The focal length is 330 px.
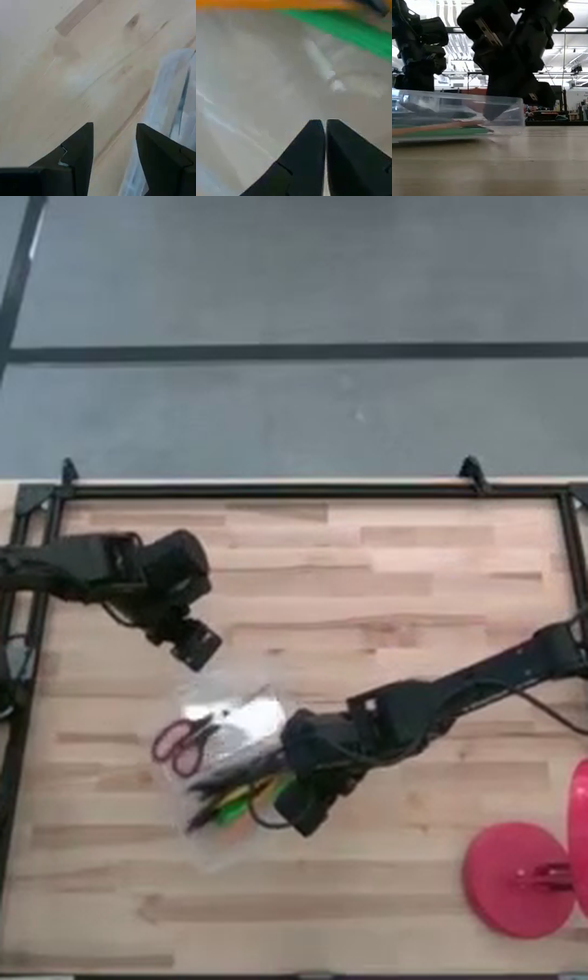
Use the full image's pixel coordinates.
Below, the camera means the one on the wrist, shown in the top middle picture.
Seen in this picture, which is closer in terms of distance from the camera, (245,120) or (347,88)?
(347,88)

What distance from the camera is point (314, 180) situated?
67 mm

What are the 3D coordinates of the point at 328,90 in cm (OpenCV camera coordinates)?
(1.5, -0.3, 14.2)

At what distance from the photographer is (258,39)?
0.155 metres

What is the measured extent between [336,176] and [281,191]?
1.12 inches

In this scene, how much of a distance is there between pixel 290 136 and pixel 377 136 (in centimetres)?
4.1

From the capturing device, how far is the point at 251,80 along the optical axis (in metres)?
0.161

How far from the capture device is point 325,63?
0.461 feet

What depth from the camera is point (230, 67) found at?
166 mm

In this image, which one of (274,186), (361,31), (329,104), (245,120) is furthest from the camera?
(245,120)

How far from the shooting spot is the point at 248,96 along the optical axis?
0.536ft

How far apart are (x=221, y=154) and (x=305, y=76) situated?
0.069 m

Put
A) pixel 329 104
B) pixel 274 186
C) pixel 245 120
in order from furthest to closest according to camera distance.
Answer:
pixel 245 120 → pixel 329 104 → pixel 274 186

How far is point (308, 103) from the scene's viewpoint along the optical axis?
0.148 m

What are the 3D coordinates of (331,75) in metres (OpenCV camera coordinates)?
(0.016, -0.010, 0.141)

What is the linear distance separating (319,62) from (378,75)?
0.085 ft

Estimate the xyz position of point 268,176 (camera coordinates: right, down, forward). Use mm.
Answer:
(-5, 16, 68)

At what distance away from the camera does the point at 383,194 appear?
0.061 metres

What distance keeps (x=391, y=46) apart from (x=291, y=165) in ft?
0.215

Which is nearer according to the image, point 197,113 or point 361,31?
point 361,31

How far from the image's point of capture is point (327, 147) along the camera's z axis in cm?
9.0
